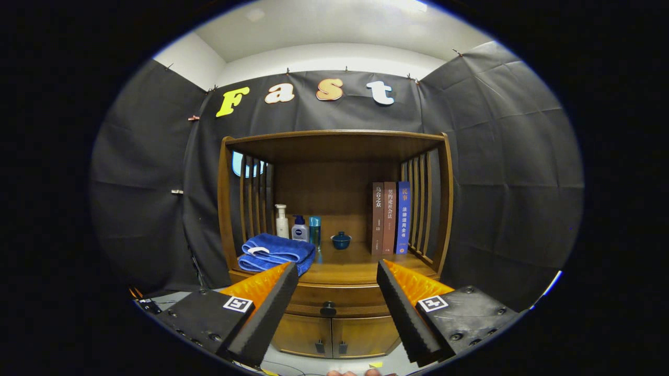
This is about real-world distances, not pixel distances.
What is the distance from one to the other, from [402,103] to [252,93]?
1.115 meters

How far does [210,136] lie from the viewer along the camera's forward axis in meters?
0.956

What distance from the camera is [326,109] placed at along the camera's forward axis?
3.227ft

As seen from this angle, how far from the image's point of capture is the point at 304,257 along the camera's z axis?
0.409m

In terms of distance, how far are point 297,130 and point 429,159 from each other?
2.744 feet

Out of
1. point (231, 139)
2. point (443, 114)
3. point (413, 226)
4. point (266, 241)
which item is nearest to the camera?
point (231, 139)

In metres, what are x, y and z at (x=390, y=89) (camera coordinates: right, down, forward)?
(0.377, -0.879, 0.977)

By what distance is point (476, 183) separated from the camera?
0.692m

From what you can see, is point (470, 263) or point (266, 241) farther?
point (470, 263)

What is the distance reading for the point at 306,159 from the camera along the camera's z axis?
1.974 feet

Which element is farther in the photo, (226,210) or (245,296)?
(226,210)

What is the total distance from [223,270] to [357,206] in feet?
3.945

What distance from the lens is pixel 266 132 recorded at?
984 millimetres

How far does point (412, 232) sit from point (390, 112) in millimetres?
908

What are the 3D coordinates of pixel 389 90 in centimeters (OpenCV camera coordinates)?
(36.8, -86.5, 97.9)

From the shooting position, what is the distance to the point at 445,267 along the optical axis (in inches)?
32.73

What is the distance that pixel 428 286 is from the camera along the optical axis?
0.083 meters

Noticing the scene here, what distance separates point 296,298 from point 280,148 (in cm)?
45.0

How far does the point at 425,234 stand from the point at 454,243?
0.601 metres

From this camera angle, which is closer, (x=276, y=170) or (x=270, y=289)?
(x=270, y=289)

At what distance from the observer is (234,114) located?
3.159 feet

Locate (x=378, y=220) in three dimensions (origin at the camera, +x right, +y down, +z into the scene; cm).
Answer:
(12.4, 9.3, 52.2)

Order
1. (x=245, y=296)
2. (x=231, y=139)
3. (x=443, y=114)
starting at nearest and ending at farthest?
(x=245, y=296), (x=231, y=139), (x=443, y=114)
